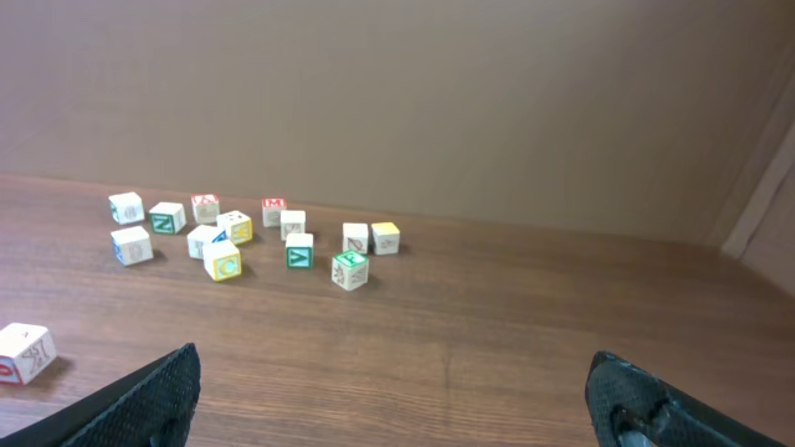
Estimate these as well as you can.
**Question:** open gripper how much for the green-faced cube at (x=349, y=266)? Tell me briefly.
**Answer:** Somewhere near 3.9 cm.

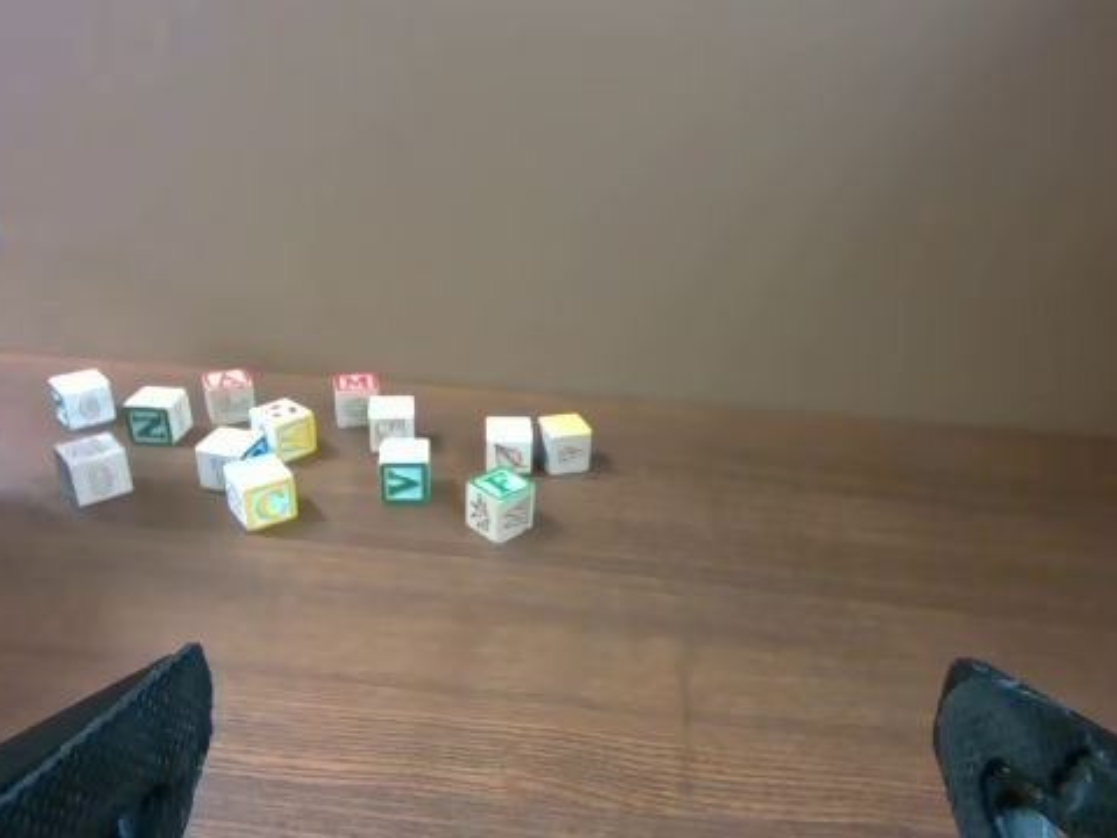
**Question:** open gripper how much for the baseball cube at (x=501, y=492)? Tell me briefly.
**Answer:** Somewhere near 4.0 cm.

